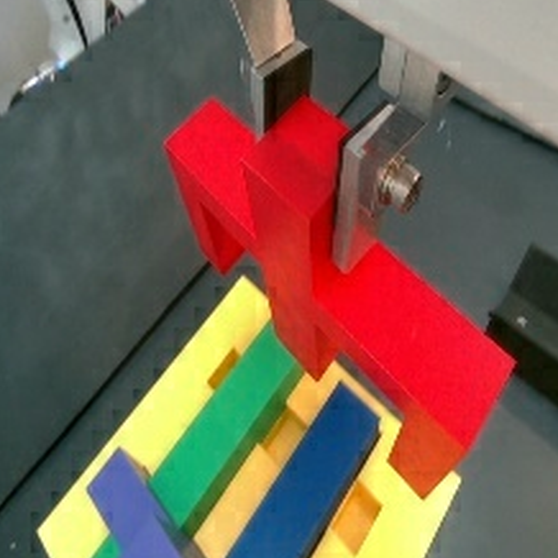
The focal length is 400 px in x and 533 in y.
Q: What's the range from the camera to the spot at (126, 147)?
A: 0.427 m.
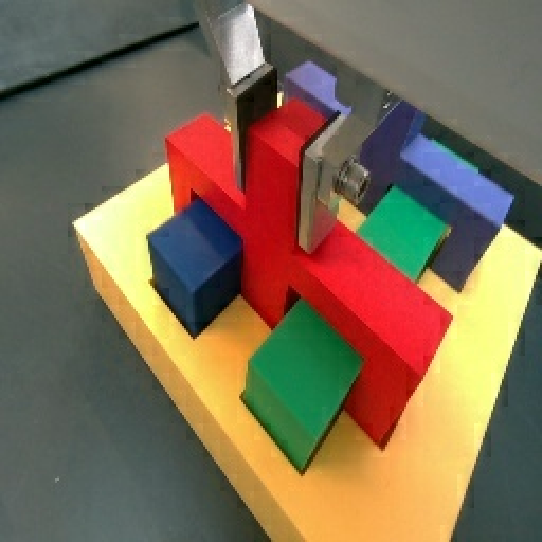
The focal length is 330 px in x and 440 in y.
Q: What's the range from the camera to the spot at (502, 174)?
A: 0.303 m.
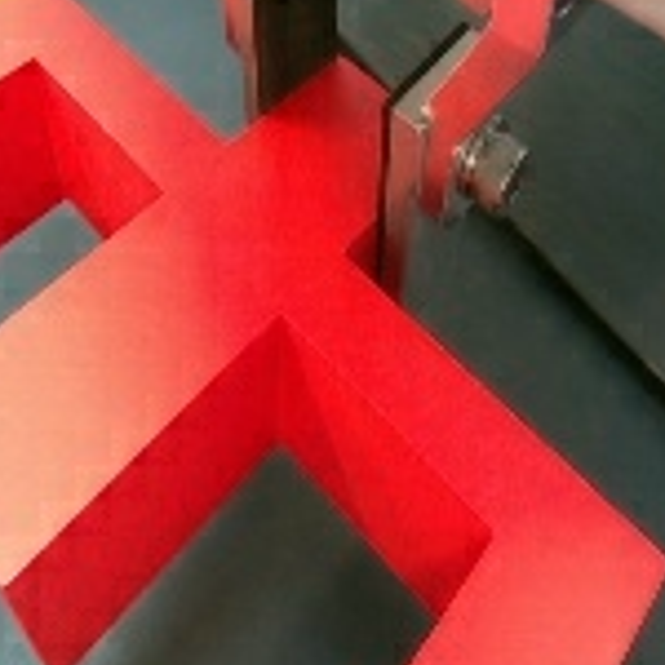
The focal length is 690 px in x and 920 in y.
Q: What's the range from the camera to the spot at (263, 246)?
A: 0.129 m.
